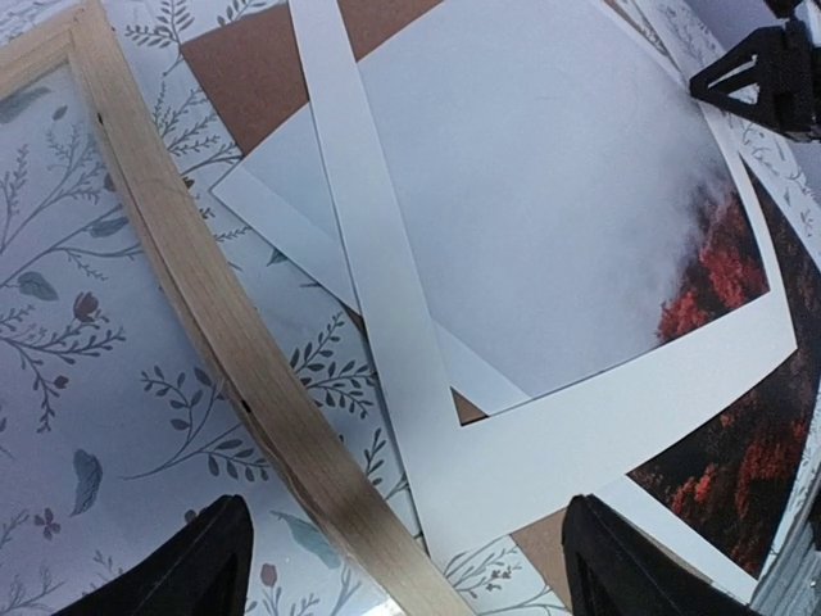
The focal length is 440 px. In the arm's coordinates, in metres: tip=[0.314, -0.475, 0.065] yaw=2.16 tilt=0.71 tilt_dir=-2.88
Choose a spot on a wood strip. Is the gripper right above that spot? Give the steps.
Wood strip: pixel (289, 429)
Spot straight below the gripper: (377, 493)
Gap right in the picture ≈ -0.027 m
Gap up in the picture ≈ 0.021 m
Picture right, in the arm's axes = (cos(yaw), sin(yaw)) = (cos(2.16), sin(2.16)) = (-0.556, 0.831)
Picture up, in the arm's axes = (-sin(yaw), cos(yaw)) = (-0.831, -0.556)
Move = gap right × picture right + gap up × picture up = -0.027 × (-0.556, 0.831) + 0.021 × (-0.831, -0.556) = (-0.002, -0.034) m
Target = tip + move = (0.314, -0.475) + (-0.002, -0.034) = (0.312, -0.509) m
Distance to move = √((-0.002)² + (-0.034)²) = 0.034 m
Lined up (within 0.02 m)? 0.034 ≥ 0.02, so no
